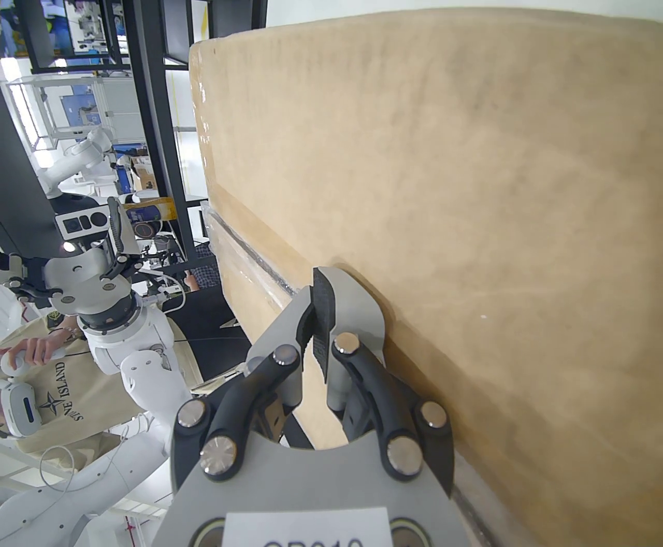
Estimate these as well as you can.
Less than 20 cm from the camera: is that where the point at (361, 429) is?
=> Yes
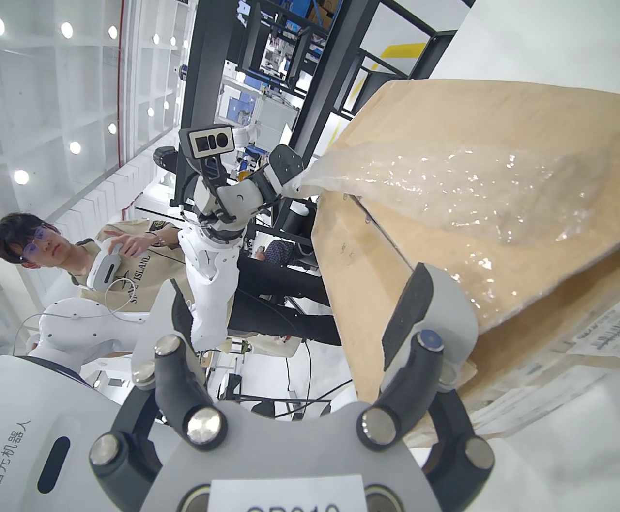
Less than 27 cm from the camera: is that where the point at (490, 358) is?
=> Yes
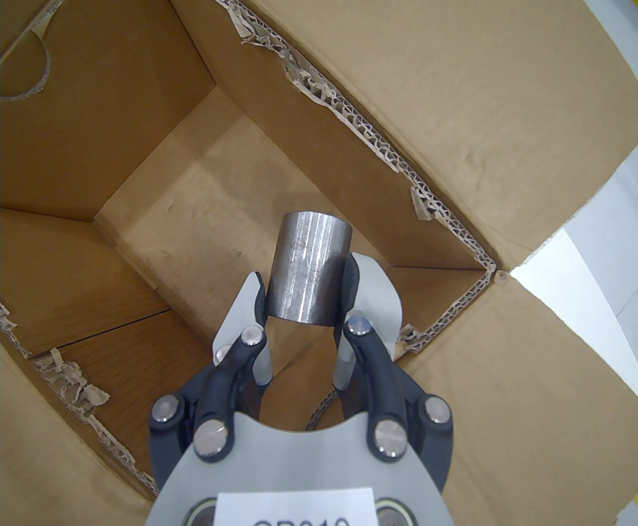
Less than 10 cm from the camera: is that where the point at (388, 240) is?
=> No
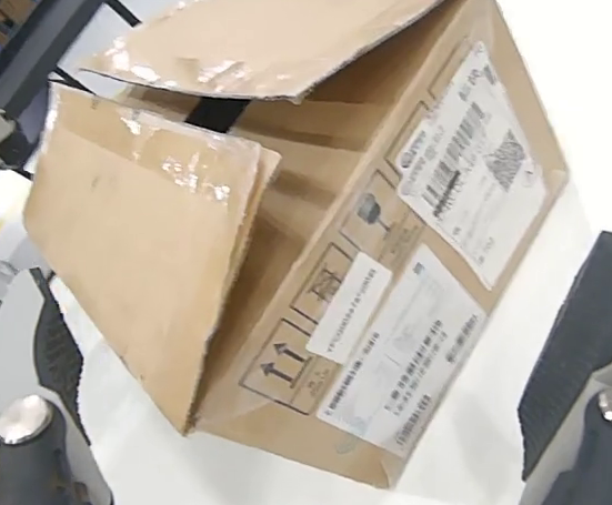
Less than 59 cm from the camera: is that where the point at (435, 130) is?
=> Yes
